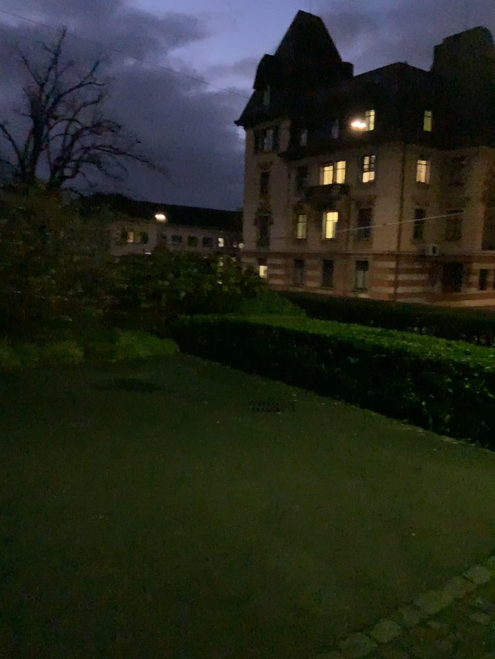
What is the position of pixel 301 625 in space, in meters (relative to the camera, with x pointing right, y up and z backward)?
(0.24, -1.32, -2.39)

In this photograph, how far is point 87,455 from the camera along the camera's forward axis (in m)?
4.30

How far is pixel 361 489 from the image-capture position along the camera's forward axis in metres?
3.89

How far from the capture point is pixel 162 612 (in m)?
2.43

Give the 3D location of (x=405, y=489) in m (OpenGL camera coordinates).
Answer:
(1.13, -1.19, -3.91)

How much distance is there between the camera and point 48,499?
3.49m

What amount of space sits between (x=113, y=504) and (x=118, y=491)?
0.20 meters

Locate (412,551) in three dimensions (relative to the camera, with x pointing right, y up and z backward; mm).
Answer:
(920, -1269, -3049)

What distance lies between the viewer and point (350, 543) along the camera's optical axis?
3.11 metres

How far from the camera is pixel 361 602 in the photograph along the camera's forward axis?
8.41 ft

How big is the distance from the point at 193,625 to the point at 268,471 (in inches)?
73.9

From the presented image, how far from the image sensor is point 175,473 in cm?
403

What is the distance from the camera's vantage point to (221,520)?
10.9ft

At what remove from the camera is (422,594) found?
2.64m

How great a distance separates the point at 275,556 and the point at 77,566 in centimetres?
102
